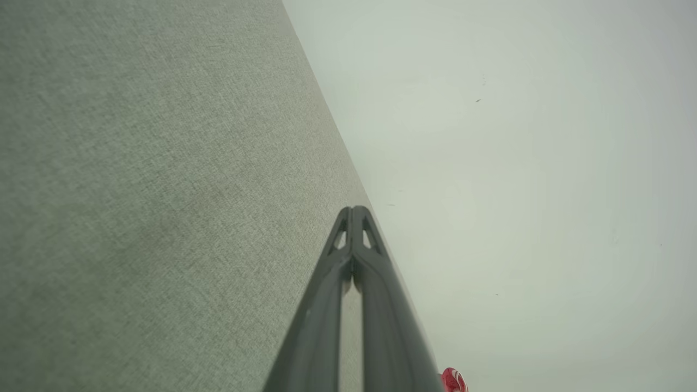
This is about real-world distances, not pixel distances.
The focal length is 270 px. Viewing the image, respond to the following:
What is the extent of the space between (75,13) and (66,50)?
0.083ft

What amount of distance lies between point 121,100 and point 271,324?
0.17 meters

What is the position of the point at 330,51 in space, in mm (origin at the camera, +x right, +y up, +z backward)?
(-34, 274, -459)

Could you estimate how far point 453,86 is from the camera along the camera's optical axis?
44.0cm

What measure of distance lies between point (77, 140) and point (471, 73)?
48.8 cm

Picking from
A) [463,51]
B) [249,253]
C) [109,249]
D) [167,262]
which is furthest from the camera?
[463,51]

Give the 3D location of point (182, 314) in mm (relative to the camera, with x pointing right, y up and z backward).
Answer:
(-91, -59, -141)

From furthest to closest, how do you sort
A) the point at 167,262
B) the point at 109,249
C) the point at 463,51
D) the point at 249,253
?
the point at 463,51 > the point at 249,253 > the point at 167,262 > the point at 109,249

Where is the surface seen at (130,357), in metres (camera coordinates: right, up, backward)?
(-0.100, -0.069, -0.116)

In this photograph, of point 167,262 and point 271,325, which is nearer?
point 167,262

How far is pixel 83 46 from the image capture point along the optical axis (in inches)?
4.93

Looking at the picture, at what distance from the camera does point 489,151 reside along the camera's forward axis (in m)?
0.47

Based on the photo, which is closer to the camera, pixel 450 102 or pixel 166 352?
pixel 166 352

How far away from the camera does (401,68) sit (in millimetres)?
446

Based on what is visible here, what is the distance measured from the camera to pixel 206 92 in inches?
7.38

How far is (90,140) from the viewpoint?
0.12 m

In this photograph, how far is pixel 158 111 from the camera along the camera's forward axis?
0.507ft

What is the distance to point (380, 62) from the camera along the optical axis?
0.45 m

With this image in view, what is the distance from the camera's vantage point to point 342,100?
0.49 metres

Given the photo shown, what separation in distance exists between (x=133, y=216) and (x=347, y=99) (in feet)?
1.38

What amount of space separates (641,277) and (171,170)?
0.80m

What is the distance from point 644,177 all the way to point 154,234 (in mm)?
676

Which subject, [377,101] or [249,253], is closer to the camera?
[249,253]
